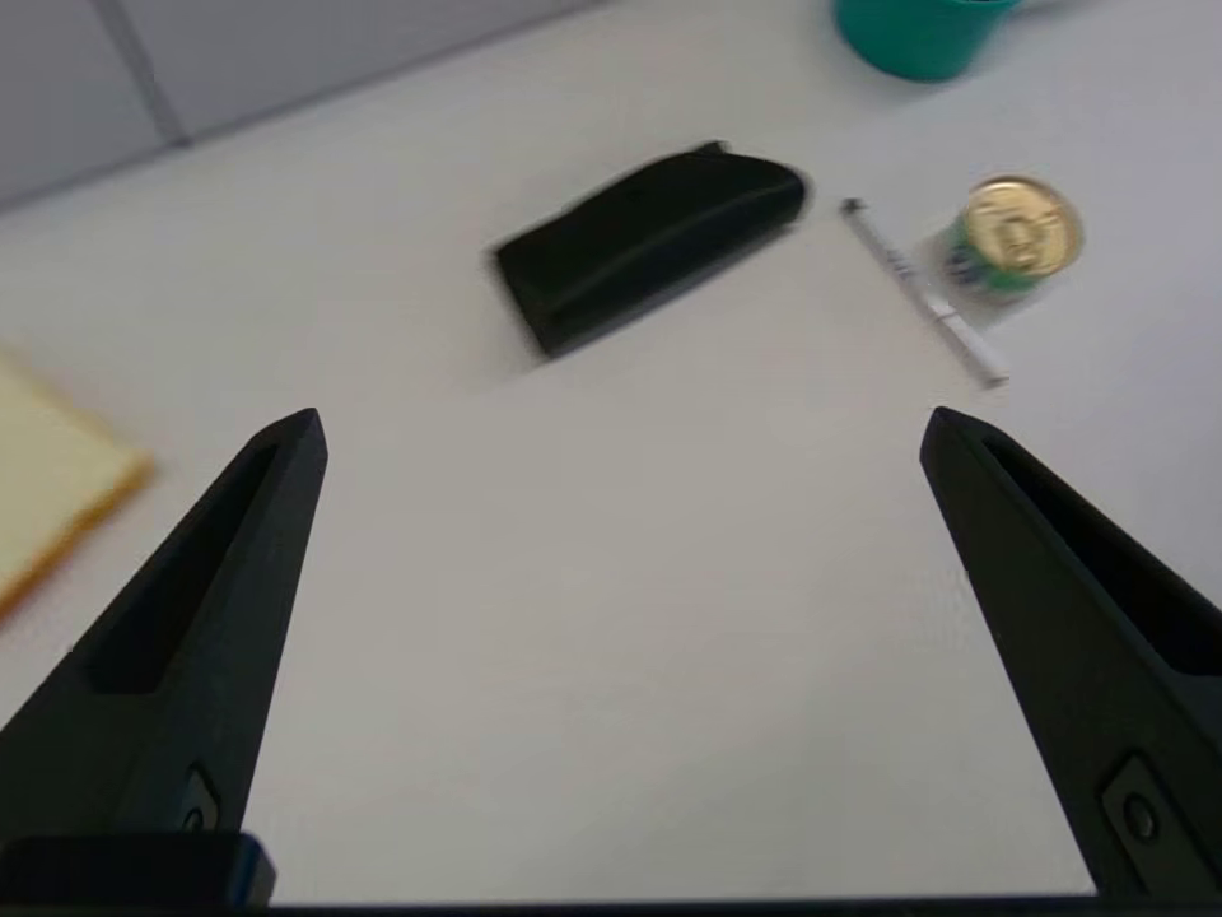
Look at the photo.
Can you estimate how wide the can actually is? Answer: 63 mm.
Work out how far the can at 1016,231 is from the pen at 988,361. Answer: 74 mm.
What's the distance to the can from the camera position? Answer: 462 mm.
